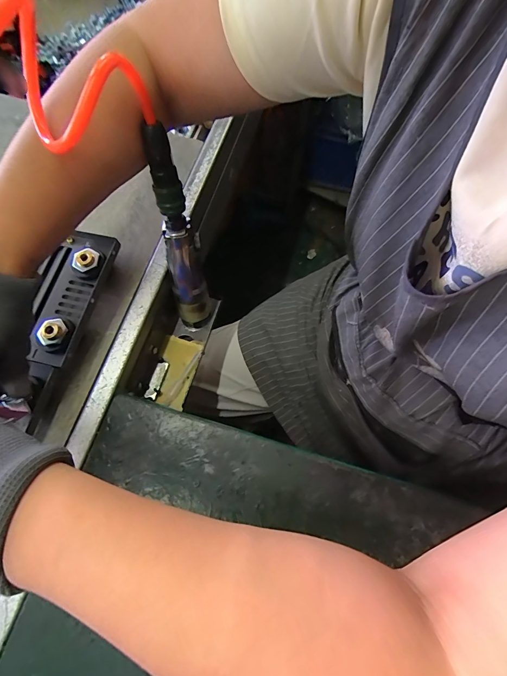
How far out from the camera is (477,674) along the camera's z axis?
0.355ft

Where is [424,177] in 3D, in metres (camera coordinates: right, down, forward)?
(0.116, -0.109, 0.217)

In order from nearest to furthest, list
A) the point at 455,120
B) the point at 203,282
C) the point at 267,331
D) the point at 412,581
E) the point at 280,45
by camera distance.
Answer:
the point at 412,581, the point at 455,120, the point at 280,45, the point at 203,282, the point at 267,331

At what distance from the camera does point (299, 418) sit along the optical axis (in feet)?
1.634

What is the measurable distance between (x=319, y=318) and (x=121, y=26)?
36.2 cm

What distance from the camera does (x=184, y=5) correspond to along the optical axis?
0.786ft

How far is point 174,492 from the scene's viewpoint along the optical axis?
0.297 metres

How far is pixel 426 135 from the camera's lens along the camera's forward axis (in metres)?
0.203

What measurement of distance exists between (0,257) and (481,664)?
34.0 centimetres

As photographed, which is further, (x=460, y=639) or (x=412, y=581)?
(x=412, y=581)

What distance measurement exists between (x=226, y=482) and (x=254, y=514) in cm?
3.8

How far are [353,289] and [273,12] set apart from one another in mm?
269

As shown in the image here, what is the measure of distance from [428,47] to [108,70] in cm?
18.8

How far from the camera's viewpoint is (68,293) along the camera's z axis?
0.348 meters

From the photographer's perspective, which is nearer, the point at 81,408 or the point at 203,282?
the point at 81,408

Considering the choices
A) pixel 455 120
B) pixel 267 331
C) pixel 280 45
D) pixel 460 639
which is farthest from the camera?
pixel 267 331

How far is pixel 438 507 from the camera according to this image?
0.961 ft

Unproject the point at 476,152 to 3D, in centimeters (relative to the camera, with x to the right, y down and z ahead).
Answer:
(12.2, -10.2, 17.5)

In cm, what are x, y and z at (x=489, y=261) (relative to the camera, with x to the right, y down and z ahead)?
(12.5, -4.1, 17.0)

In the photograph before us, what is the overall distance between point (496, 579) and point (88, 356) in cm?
35.4

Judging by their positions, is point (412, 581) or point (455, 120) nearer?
point (412, 581)

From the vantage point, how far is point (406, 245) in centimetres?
24.8

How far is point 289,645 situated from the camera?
11.9 cm
